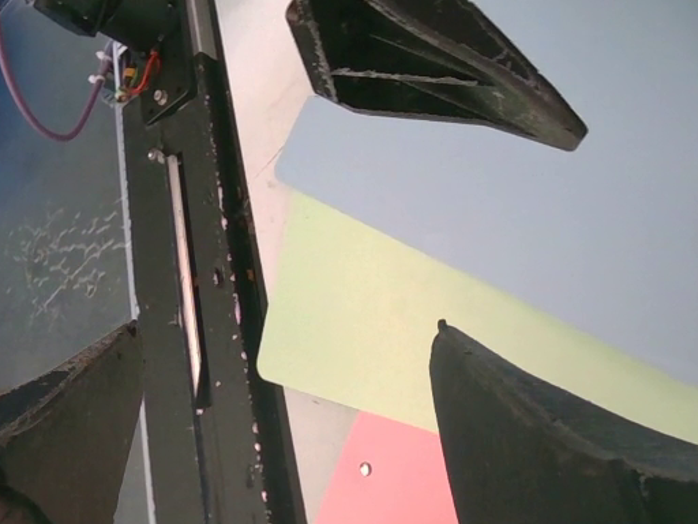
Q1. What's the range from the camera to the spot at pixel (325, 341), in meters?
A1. 0.388

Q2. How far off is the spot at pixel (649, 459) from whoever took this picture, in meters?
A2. 0.073

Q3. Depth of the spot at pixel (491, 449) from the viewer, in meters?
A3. 0.106

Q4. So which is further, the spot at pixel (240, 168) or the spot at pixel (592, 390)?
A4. spot at pixel (240, 168)

